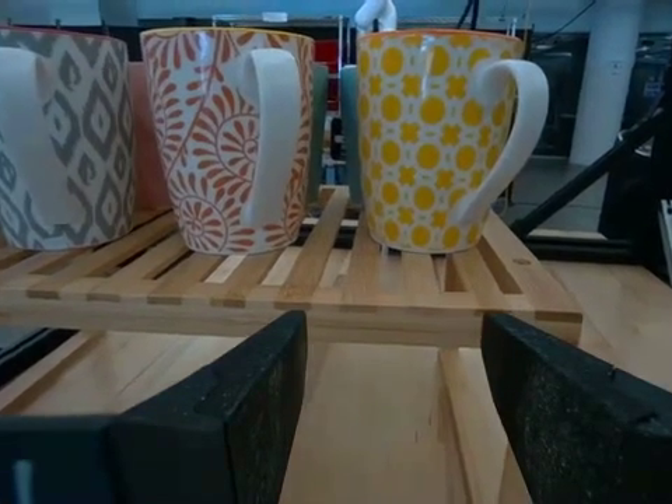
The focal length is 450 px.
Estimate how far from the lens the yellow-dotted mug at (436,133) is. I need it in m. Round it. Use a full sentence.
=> The depth of the yellow-dotted mug at (436,133) is 0.21 metres.
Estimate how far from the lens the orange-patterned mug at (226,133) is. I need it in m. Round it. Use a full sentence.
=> The depth of the orange-patterned mug at (226,133) is 0.21 metres.
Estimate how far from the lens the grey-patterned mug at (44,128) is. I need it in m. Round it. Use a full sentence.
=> The depth of the grey-patterned mug at (44,128) is 0.20 metres.
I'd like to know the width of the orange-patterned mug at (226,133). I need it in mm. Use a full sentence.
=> A gripper closing on the orange-patterned mug at (226,133) needs an opening of about 73 millimetres.
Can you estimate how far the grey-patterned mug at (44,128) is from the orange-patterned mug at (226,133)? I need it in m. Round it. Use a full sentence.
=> The real-world distance between the orange-patterned mug at (226,133) and the grey-patterned mug at (44,128) is approximately 0.08 metres.
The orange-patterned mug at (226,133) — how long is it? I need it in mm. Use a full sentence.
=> Tip to tip, the orange-patterned mug at (226,133) measures about 104 millimetres.
